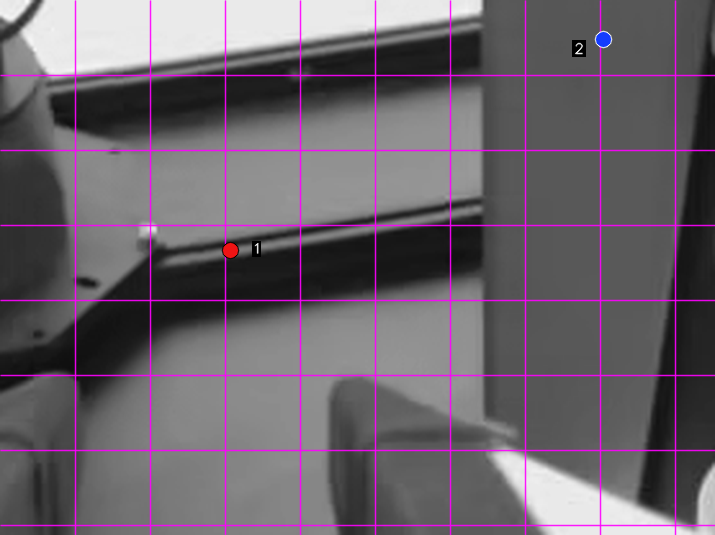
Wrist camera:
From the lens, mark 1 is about 27.8 inches away.
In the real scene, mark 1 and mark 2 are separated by 12.3 inches, point to point.
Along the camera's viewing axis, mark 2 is 16.5 inches out.
